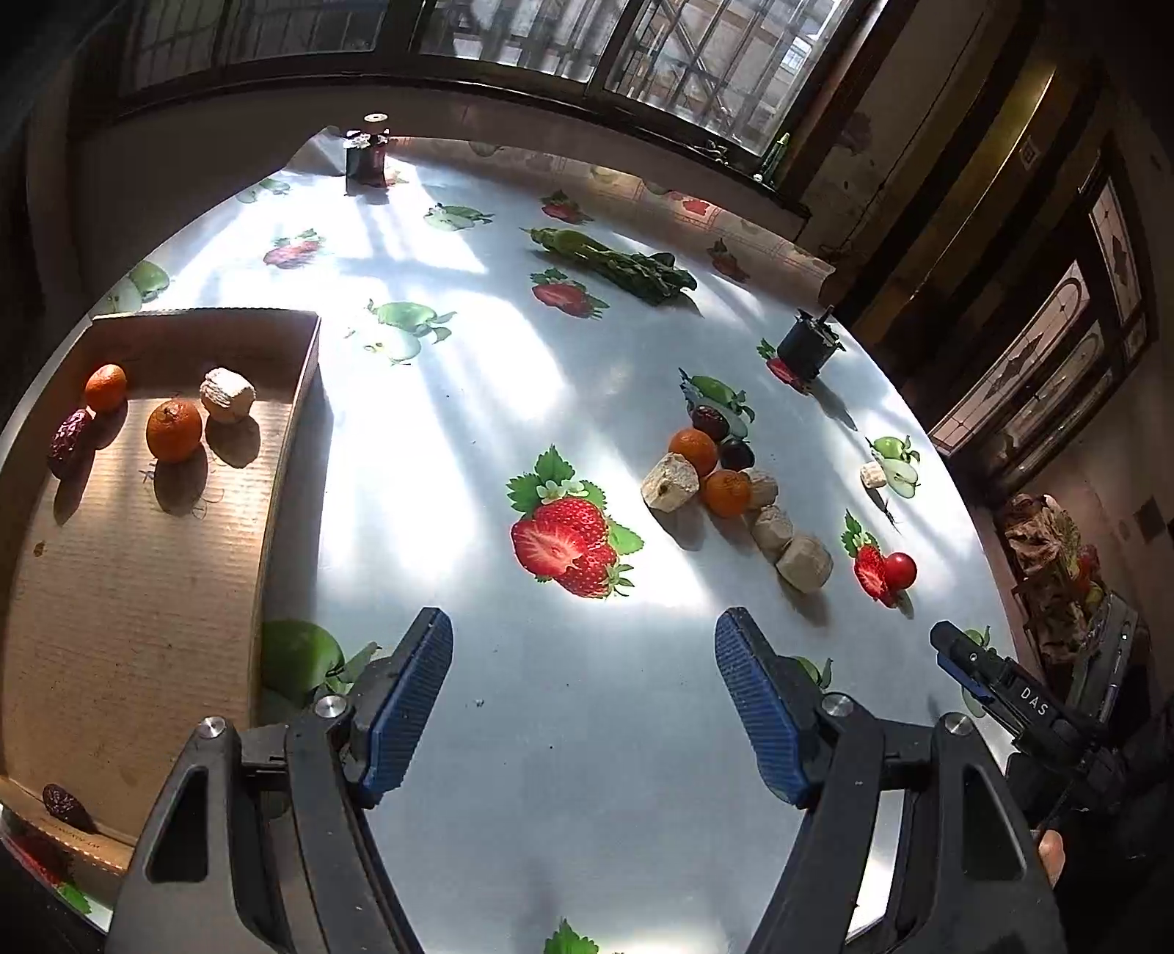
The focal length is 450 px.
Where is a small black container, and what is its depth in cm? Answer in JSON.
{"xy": [808, 343], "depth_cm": 44.7}
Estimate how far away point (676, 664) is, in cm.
21.5
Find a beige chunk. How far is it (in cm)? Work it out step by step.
Pixel: (670, 481)
Edges: (653, 468), (686, 501)
Span in the image = sqrt((686 - 653)^2 + (501 - 468)^2) = 47 px
Real span ≈ 2.8 cm
Depth = focal length * real span / span in the image = 450 * 2.8 / 47 = 26.8 cm
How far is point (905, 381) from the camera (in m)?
1.270
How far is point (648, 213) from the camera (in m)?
0.581
